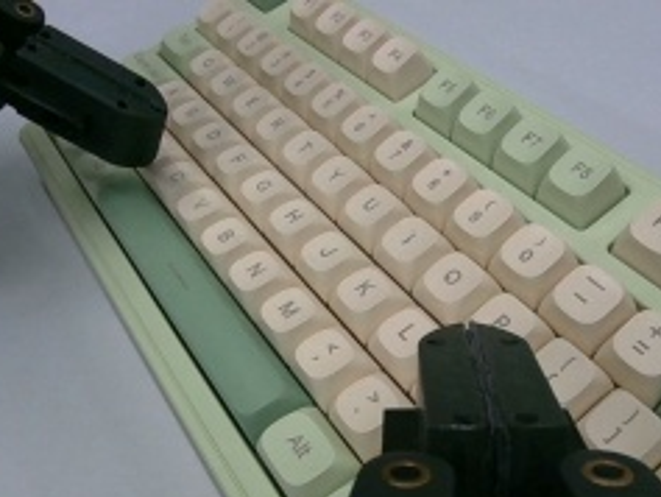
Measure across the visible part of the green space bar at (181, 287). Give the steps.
True size ≈ 1.7 cm
Edges: (159, 302), (210, 268)
Size in pixels = √((210 - 159)² + (302 - 268)²) = 61 px
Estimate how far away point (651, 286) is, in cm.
14.9
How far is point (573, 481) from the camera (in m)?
0.067
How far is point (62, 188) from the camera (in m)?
0.218
